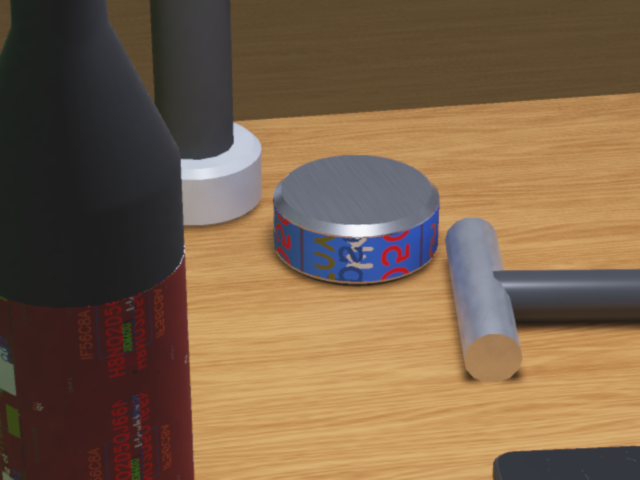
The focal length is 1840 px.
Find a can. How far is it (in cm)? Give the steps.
Location: (356, 220)
Edge pixels: (273, 220), (438, 220)
Apparent size = 438 − 273 = 165 px
Physical size ≈ 8.3 cm
Depth = focal length × physical size ÷ apparent size = 1840 × 8.3 ÷ 165 = 92.6 cm
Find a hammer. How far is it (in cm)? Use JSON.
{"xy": [522, 298], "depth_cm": 87.8}
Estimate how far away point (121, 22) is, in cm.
325.2
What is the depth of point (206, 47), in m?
0.939
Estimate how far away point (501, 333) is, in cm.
83.6
